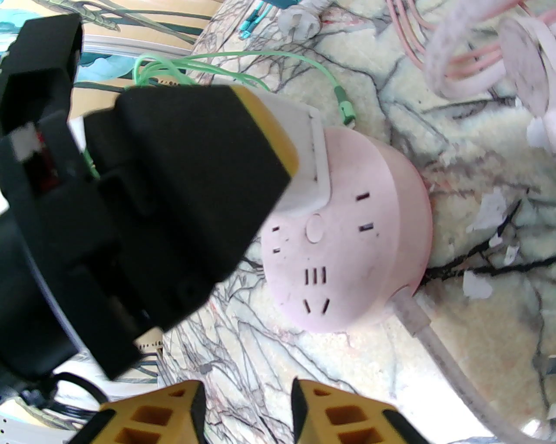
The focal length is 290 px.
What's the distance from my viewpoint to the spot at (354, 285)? 10.9 cm
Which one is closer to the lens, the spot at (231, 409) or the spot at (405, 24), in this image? The spot at (405, 24)
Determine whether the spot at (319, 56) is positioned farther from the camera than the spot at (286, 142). Yep
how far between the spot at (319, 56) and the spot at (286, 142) 12.9 cm
